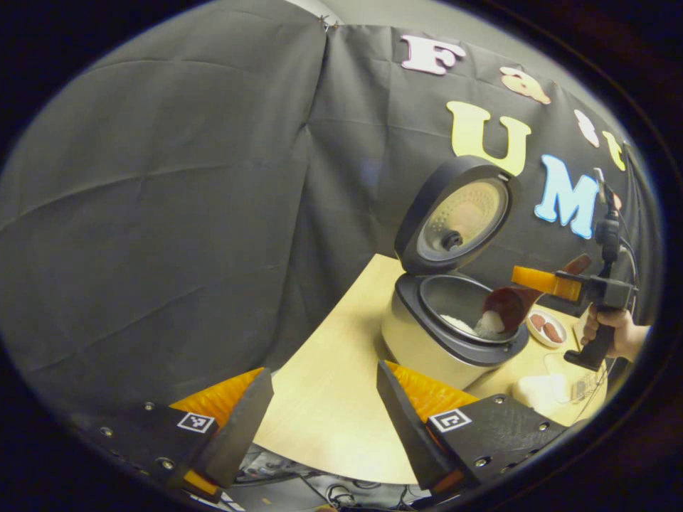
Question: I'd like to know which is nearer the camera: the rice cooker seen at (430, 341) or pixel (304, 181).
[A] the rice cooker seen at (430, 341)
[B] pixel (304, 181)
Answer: [A]

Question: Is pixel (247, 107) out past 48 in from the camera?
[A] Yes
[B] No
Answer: [B]

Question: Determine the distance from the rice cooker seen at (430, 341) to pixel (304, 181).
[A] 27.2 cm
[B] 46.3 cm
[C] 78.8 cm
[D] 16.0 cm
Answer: [C]

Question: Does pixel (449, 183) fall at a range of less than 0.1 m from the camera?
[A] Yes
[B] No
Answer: [B]

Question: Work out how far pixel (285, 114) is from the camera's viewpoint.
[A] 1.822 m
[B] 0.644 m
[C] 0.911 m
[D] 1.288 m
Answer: [B]

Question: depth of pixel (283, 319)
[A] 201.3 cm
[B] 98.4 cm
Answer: [B]

